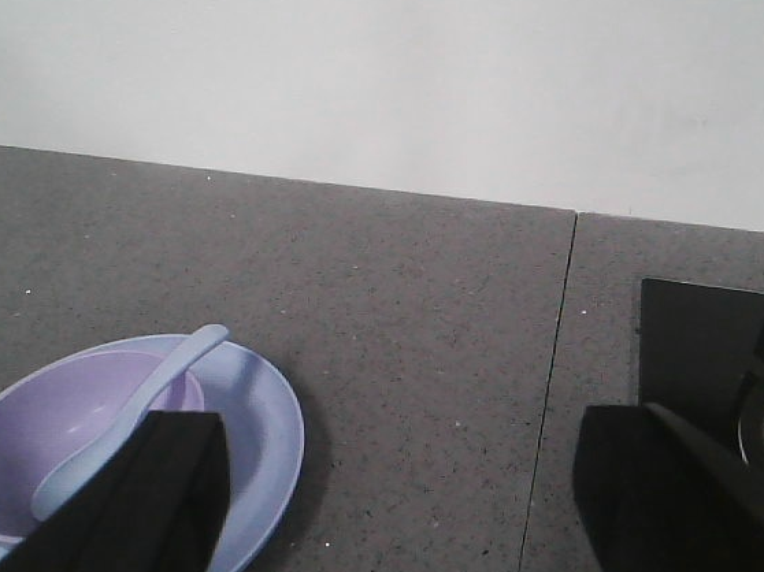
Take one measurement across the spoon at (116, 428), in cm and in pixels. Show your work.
Actual size ≈ 15.4 cm
Edge pixels: (32, 511), (221, 325)
Apparent size = √((221 − 32)² + (511 − 325)²) = 265 px
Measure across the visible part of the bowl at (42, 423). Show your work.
Actual size ≈ 6.2 cm
Edge pixels: (2, 393), (77, 449)
Apparent size = √((77 − 2)² + (449 − 393)²) = 94 px
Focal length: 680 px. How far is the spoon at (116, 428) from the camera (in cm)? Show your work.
Depth = focal length × actual size ÷ apparent size = 680 × 15.4 ÷ 265 = 39.5 cm
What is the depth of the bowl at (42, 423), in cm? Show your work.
Depth = focal length × actual size ÷ apparent size = 680 × 6.2 ÷ 94 = 44.9 cm
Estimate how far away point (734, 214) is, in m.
0.627
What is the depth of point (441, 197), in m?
0.700
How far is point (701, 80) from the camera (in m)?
0.568
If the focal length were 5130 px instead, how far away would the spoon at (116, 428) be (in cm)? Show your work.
Depth = focal length × actual size ÷ apparent size = 5130 × 15.4 ÷ 265 = 298.1 cm
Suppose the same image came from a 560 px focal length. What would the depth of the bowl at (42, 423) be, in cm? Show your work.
Depth = focal length × actual size ÷ apparent size = 560 × 6.2 ÷ 94 = 36.9 cm
